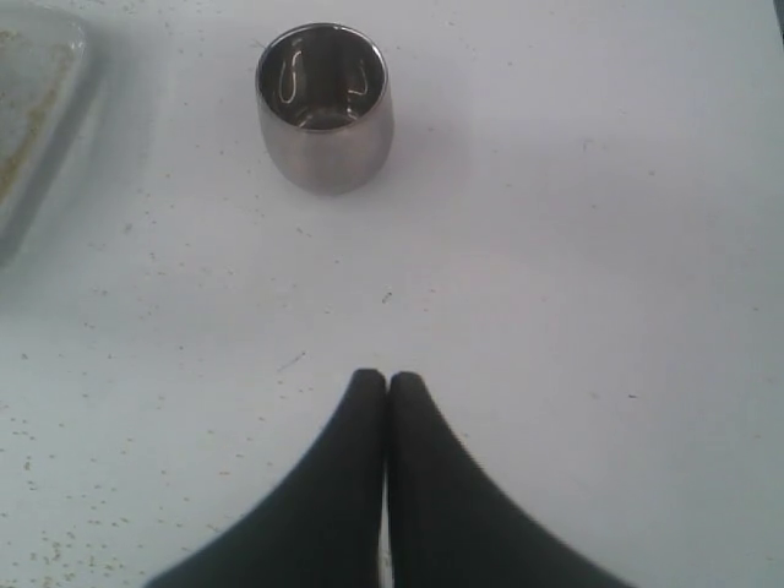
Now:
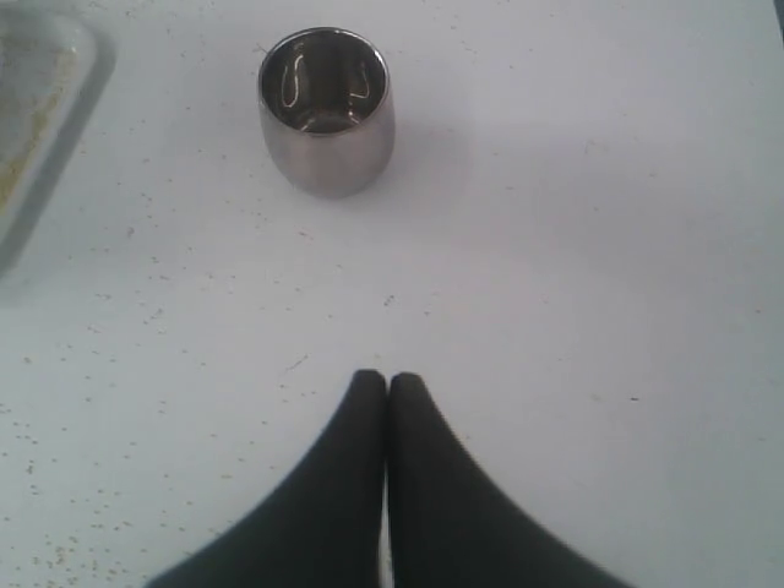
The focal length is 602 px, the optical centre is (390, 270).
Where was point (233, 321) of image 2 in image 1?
[230, 318]
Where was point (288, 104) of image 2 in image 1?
[286, 100]
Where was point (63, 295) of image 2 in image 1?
[60, 291]
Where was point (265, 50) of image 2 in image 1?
[263, 46]
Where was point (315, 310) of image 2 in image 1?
[313, 307]
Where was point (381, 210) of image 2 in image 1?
[379, 206]
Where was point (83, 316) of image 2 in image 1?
[81, 312]
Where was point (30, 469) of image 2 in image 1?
[27, 465]
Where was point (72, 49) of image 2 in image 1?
[70, 45]
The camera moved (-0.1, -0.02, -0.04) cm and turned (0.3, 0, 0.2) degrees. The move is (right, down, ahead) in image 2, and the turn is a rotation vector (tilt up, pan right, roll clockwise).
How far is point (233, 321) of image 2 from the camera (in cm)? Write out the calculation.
Match in image 1: (230, 318)
Lens distortion: small
Without the rotation = (230, 318) rotated by (-0.3, 0, -0.2) degrees = (230, 322)
Disparity in x = 230 - 233 = -3 px, too small to triangulate
Estimated depth ≈ 33.9 cm
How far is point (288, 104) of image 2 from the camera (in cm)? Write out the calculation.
Match in image 1: (286, 100)
Lens distortion: small
Without the rotation = (286, 100) rotated by (-0.3, 0, -0.2) degrees = (286, 104)
Disparity in x = 286 - 288 = -2 px, too small to triangulate
Estimated depth ≈ 33.8 cm
